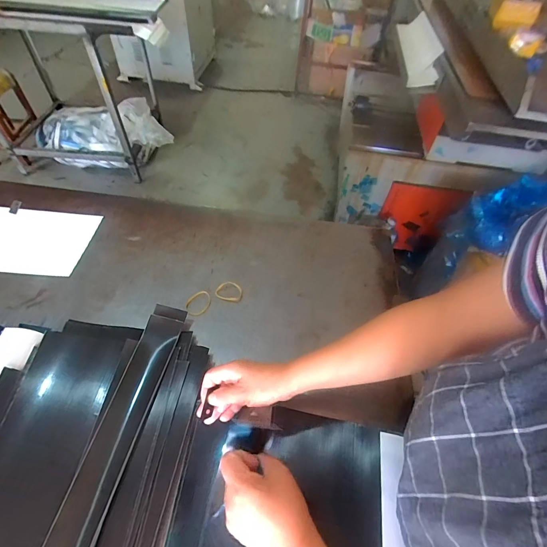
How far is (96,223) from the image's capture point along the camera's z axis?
68.1cm

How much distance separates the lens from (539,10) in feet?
3.342

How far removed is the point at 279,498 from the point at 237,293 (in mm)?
341

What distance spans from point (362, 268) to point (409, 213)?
0.931 meters

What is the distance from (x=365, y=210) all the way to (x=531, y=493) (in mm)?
1417

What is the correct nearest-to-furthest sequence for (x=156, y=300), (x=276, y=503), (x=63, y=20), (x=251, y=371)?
1. (x=276, y=503)
2. (x=251, y=371)
3. (x=156, y=300)
4. (x=63, y=20)

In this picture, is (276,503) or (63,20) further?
(63,20)

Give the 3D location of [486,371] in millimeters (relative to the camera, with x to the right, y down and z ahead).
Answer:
(166, 76, 243)

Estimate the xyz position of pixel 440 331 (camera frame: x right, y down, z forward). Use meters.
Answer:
(0.183, 0.064, 0.341)

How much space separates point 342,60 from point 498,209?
1.457 metres

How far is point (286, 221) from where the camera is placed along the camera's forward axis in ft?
2.404

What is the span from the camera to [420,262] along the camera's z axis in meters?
1.549

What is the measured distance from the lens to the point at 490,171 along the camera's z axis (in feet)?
3.848

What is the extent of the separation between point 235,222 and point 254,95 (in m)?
1.831

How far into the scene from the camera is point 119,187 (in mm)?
1881

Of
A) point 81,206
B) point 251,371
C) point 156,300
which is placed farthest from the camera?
point 81,206

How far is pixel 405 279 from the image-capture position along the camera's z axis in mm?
1578

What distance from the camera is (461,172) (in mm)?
1217

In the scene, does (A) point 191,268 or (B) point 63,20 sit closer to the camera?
(A) point 191,268

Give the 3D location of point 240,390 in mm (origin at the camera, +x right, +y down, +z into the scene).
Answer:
(-42, 151, 403)

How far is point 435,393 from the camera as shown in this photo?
0.275 meters

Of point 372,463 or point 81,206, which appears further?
point 81,206

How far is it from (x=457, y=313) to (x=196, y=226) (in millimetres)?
530
